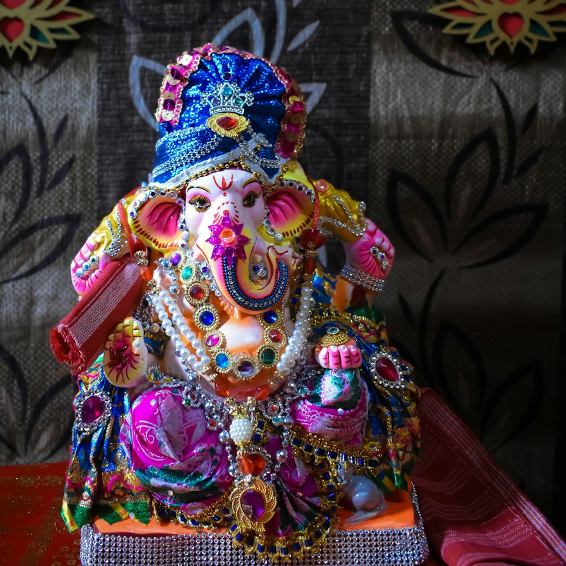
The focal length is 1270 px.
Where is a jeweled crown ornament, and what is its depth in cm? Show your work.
Location: (227, 108)
Opposite edges: (226, 80), (228, 136)
Size in the image = √((228 − 226)² + (136 − 80)²) = 56 px
Real size ≈ 3.8 cm
Distance from the camera = focal length × real size ÷ size in the image = 1270 × 3.8 ÷ 56 = 86.2 cm
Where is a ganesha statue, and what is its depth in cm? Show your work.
Location: (235, 330)
Opposite edges: (219, 48), (246, 551)
Size in the image = √((246 − 219)² + (551 − 48)²) = 504 px
Real size ≈ 34.4 cm
Distance from the camera = focal length × real size ÷ size in the image = 1270 × 34.4 ÷ 504 = 86.7 cm
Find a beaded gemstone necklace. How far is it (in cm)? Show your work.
Location: (212, 324)
Opposite edges: (158, 294), (297, 358)
Size in the image = √((297 − 158)² + (358 − 294)²) = 153 px
Real size ≈ 10.4 cm
Distance from the camera = focal length × real size ÷ size in the image = 1270 × 10.4 ÷ 153 = 86.3 cm
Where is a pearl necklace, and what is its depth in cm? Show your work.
Location: (192, 339)
Opposite edges: (160, 322), (306, 339)
Size in the image = √((306 − 160)² + (339 − 322)²) = 147 px
Real size ≈ 10.0 cm
Distance from the camera = focal length × real size ÷ size in the image = 1270 × 10.0 ÷ 147 = 86.4 cm
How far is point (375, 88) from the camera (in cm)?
111.8
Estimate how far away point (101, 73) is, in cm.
111.4
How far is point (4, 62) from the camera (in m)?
1.12
